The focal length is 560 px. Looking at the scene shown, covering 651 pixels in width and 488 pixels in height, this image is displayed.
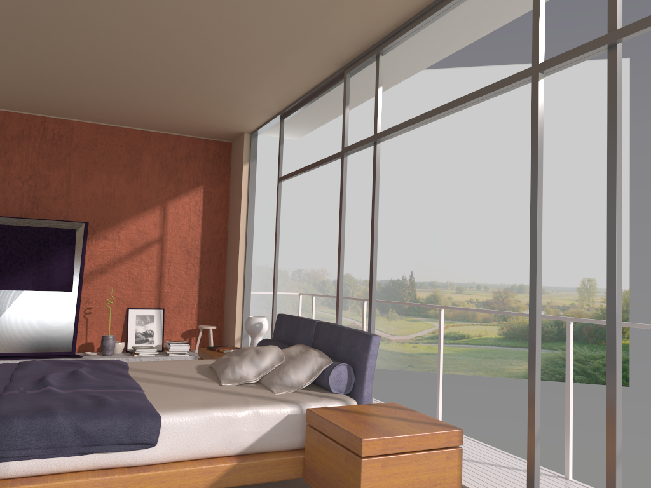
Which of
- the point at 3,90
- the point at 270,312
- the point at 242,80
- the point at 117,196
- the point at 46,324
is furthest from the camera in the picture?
the point at 270,312

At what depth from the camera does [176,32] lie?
14.5 feet

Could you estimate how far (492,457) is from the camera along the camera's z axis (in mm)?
3929

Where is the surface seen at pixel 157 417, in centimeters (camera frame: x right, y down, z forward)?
(-84, 87, 281)

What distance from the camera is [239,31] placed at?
4.35 m

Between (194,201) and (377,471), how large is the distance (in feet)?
18.7

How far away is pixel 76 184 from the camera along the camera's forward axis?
7.01 meters

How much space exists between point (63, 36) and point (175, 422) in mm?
3378

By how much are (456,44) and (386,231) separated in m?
19.5

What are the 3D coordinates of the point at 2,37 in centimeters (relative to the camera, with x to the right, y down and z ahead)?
(-266, -169, 463)

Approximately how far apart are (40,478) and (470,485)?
91.7 inches

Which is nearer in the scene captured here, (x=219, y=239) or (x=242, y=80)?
(x=242, y=80)

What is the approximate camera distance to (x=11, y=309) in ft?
20.5

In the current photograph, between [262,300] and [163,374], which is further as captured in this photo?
[262,300]

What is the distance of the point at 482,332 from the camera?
891 inches

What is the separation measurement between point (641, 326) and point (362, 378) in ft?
5.26

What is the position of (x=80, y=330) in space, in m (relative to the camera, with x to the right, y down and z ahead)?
(-3.02, 1.07, 6.96)

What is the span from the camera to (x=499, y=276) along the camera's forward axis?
74.2 feet

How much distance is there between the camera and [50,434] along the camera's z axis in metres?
2.59

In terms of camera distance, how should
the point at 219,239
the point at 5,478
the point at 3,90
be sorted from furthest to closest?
the point at 219,239, the point at 3,90, the point at 5,478

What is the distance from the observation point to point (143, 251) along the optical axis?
7315 mm

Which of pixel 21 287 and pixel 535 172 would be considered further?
pixel 21 287

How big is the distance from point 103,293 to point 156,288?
0.64 meters
